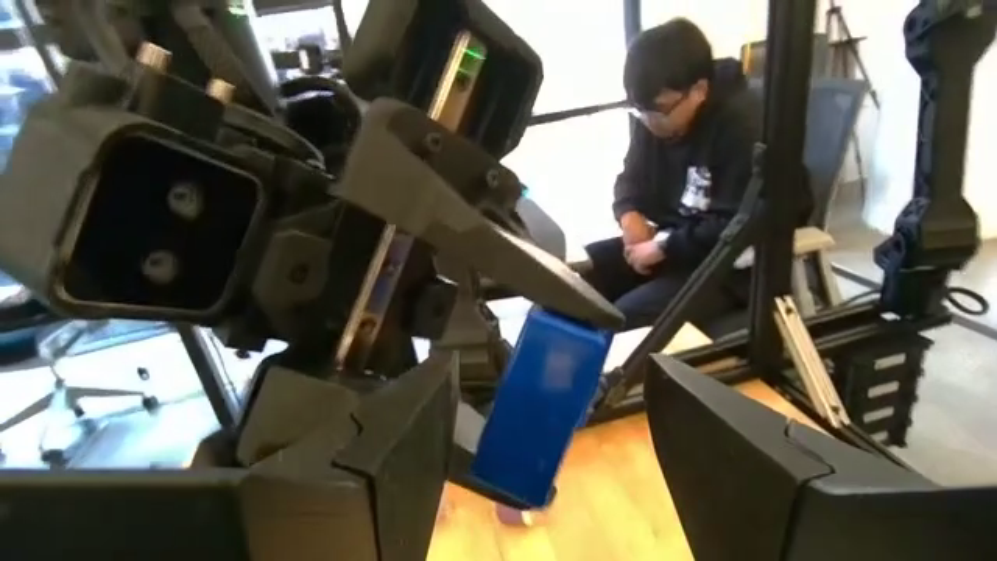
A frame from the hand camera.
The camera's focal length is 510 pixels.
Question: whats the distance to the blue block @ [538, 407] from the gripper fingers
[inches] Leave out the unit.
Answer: 0.6

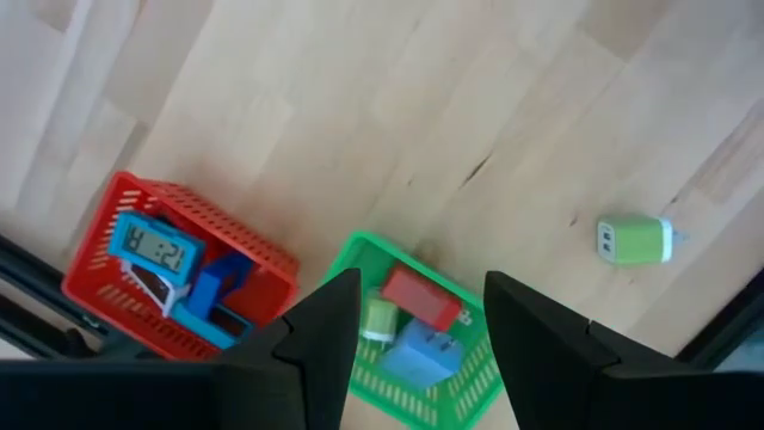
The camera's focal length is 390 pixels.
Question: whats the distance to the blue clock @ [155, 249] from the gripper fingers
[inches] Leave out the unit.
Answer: 9.8

